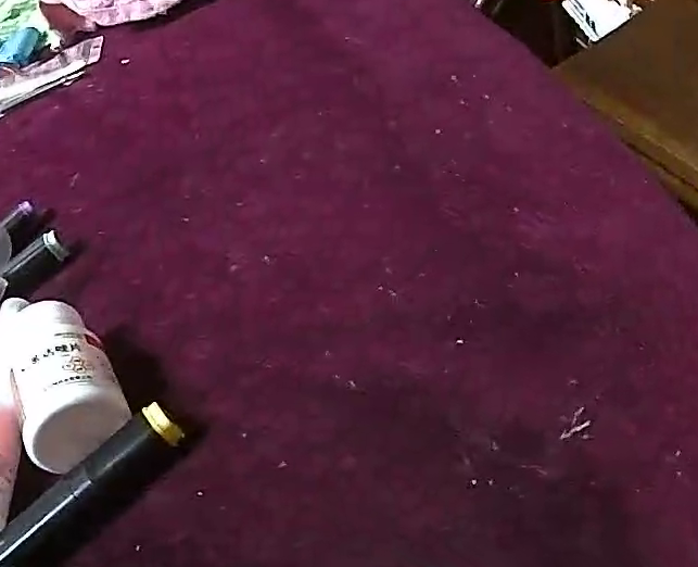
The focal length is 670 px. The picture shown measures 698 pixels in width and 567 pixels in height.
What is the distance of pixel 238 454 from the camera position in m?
0.182

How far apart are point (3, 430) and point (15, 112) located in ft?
0.913

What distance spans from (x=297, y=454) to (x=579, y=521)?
0.252ft

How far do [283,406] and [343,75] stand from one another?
154 millimetres

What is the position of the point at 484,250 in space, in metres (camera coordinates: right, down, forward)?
(0.040, -0.011, 0.197)

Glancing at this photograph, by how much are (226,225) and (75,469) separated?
105 mm

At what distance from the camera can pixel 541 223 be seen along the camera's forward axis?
0.643ft

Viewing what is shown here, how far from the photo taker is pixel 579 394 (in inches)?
6.29

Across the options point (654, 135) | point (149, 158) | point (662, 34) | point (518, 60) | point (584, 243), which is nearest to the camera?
point (584, 243)

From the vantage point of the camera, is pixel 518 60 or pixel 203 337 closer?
pixel 203 337

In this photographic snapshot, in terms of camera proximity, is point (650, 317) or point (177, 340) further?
point (177, 340)

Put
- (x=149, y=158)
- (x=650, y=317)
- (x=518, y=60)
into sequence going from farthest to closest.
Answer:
1. (x=149, y=158)
2. (x=518, y=60)
3. (x=650, y=317)

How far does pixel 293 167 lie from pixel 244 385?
93 millimetres

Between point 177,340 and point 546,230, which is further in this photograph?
point 177,340

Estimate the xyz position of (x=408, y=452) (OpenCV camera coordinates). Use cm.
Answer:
(1.6, 4.2, 16.6)

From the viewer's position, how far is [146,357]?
217mm

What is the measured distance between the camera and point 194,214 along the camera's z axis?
0.256 metres

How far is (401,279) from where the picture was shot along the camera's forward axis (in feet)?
0.661

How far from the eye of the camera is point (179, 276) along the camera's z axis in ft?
0.777

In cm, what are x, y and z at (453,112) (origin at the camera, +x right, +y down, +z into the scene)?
(4.0, -6.2, 23.9)

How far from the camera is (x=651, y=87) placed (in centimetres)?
59.3

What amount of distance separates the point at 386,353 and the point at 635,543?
0.085 meters

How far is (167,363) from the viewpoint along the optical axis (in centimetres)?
21.2
